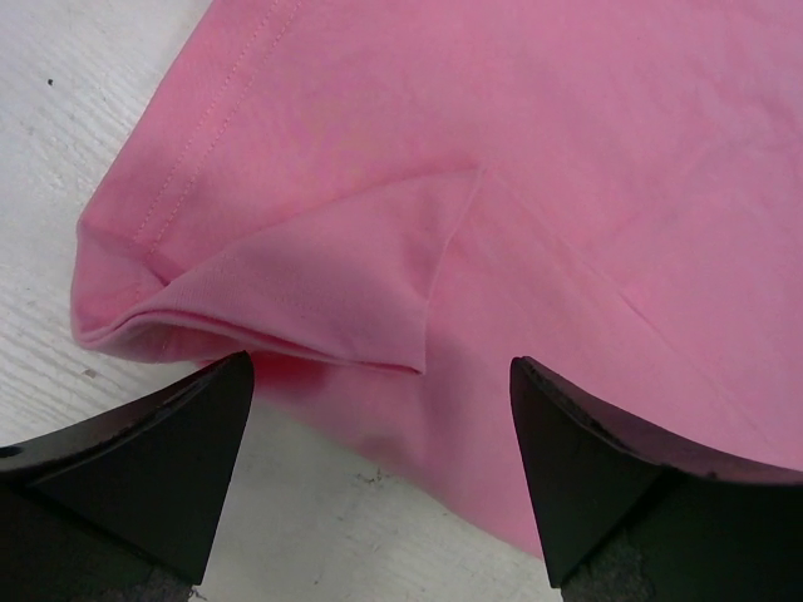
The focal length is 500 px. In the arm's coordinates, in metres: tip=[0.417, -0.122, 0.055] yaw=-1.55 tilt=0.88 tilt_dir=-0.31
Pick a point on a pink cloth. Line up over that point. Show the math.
Pink cloth: at (389, 197)
Where the gripper would land: (361, 351)
Gap right in the image ~ 0.014 m
Gap up in the image ~ 0.055 m
Image right, in the arm's axes = (cos(yaw), sin(yaw)) = (cos(-1.55), sin(-1.55)) = (0.021, -1.000)
Image up, in the arm's axes = (-sin(yaw), cos(yaw)) = (1.000, 0.021)
Move = gap right * image right + gap up * image up = 0.014 * (0.021, -1.000) + 0.055 * (1.000, 0.021) = (0.055, -0.013) m
New position = tip + move = (0.417, -0.122) + (0.055, -0.013) = (0.472, -0.135) m
Distance to move = sqrt(0.055**2 + (-0.013)**2) = 0.057 m
Lined up before the move (within 0.02 m)? 0.057 >= 0.02, so no
